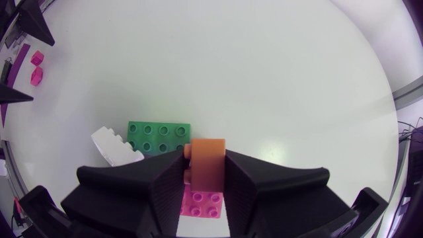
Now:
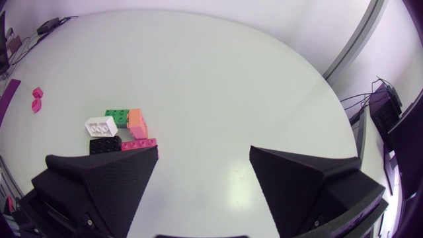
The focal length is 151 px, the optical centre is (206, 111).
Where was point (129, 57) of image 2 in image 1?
[175, 7]
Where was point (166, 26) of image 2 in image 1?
out of view
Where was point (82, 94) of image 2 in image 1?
[90, 68]
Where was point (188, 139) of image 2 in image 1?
hidden
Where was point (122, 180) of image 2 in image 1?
on the gripper
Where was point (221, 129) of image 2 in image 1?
hidden
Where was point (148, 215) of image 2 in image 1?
out of view
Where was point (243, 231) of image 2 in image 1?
out of view
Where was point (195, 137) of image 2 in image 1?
hidden
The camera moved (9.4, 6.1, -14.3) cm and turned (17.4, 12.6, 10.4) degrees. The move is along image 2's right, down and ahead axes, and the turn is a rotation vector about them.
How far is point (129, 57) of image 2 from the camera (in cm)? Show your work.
In image 1: (175, 7)
Lens distortion: too large to triangulate
Depth ≈ 36.6 cm
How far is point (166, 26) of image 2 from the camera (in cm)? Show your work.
In image 1: out of view, so can't triangulate
Depth ≈ 48.8 cm
